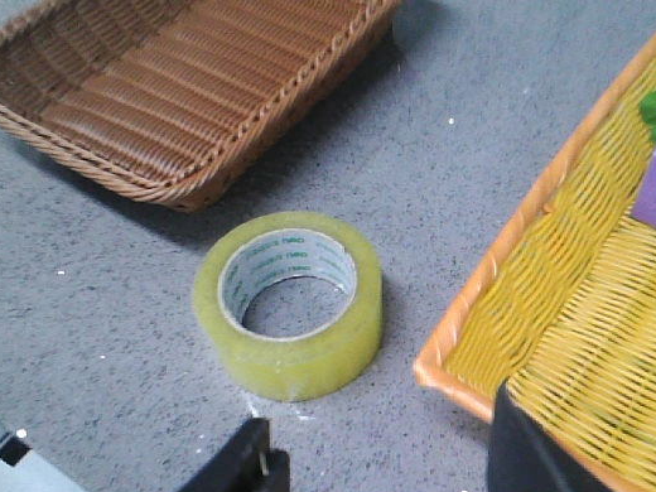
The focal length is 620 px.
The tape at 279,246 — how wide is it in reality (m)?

About 0.106 m

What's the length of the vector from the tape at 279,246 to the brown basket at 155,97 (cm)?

About 21.2 cm

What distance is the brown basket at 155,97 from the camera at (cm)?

About 51.2 cm

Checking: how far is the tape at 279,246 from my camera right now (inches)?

About 15.5 in

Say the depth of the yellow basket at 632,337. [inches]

About 14.7 in

